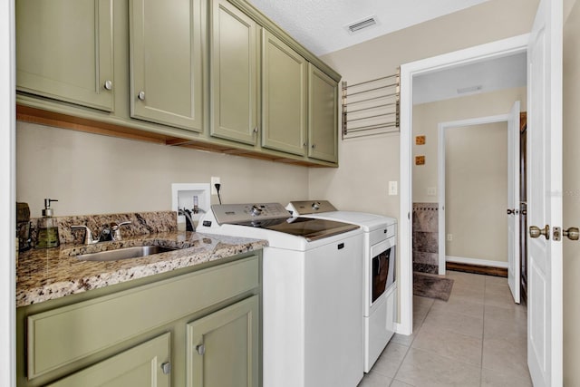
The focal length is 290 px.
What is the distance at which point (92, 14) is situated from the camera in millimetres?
1003

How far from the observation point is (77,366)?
742 millimetres

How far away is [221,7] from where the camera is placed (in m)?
1.47

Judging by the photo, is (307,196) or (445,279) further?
(445,279)

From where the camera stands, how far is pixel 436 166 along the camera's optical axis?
159 inches

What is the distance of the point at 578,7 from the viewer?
1299 mm

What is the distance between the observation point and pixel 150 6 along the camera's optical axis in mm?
1174

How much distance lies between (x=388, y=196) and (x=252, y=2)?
1.78m

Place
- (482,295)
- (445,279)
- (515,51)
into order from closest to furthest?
1. (515,51)
2. (482,295)
3. (445,279)

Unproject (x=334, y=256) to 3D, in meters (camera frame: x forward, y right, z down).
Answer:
(1.45, 0.23, 0.32)

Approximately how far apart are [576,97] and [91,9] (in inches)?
81.0

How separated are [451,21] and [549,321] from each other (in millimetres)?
2042

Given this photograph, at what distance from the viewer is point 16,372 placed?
0.63 m

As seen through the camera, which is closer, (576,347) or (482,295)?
(576,347)

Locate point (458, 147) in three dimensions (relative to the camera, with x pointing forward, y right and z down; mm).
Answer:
(4516, 2655, -730)

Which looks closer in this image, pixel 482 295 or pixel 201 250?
pixel 201 250

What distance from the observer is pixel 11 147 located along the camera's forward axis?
57 centimetres

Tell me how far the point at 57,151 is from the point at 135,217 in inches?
16.8

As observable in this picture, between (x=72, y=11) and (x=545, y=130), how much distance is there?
1.98m

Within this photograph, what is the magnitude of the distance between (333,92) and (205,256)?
2.02 meters

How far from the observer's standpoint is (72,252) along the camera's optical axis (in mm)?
1095

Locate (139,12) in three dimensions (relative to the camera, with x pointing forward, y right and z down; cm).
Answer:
(113, -60, -72)

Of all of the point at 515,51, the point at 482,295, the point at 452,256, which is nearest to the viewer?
the point at 515,51
